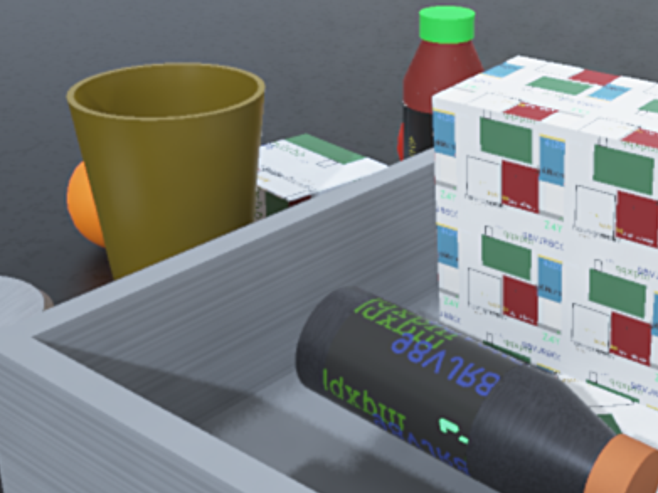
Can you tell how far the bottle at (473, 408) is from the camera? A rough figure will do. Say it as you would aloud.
thirty-eight centimetres

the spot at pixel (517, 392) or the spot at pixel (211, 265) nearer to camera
the spot at pixel (517, 392)

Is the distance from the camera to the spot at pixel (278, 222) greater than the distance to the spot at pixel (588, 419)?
yep

